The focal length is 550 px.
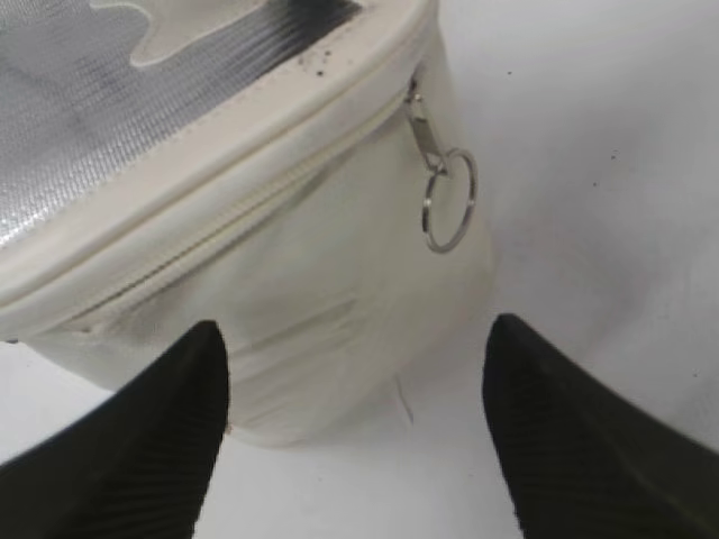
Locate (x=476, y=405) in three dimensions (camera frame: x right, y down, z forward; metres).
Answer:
(0.035, 0.048, 0.168)

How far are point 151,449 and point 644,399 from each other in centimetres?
13.8

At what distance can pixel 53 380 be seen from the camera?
0.724ft

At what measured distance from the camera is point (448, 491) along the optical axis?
0.159 metres

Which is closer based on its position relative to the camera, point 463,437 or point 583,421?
point 583,421

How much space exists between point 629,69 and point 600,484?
182mm

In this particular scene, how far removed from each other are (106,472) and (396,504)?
0.370ft

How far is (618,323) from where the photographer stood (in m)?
0.172

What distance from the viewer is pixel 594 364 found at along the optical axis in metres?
0.168

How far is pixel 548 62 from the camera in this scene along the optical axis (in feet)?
0.733

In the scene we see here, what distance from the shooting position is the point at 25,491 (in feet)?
0.210

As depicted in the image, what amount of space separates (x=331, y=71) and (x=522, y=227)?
11.7 centimetres

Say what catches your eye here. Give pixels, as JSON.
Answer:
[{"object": "zipper", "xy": [225, 231]}]

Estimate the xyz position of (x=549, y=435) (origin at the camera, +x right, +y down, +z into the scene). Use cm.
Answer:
(2.9, 2.9, 8.7)

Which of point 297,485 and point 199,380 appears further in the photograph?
point 297,485

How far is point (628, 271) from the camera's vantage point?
17.9cm

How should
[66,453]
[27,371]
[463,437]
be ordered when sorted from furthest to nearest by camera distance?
[27,371]
[463,437]
[66,453]

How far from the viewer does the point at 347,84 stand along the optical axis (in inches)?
3.90
